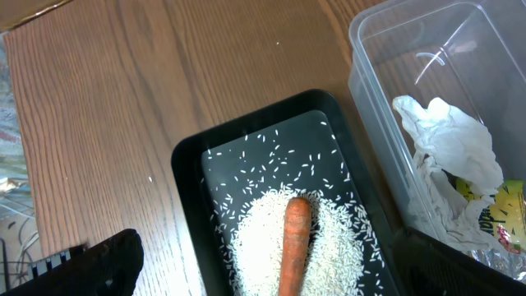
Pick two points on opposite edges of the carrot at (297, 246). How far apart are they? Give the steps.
True size ~ 2.4 cm
Opposite edges: (283, 245), (307, 248)
Size in the image = sqrt((307 - 283)**2 + (248 - 245)**2) = 24 px
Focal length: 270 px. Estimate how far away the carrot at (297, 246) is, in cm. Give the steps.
Depth = focal length * true size / size in the image = 270 * 2.4 / 24 = 27.0 cm
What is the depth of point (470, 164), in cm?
24.6
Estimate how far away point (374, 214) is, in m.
0.276
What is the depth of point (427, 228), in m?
0.228
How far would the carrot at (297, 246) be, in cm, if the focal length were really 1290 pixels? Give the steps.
Depth = focal length * true size / size in the image = 1290 * 2.4 / 24 = 129.0 cm
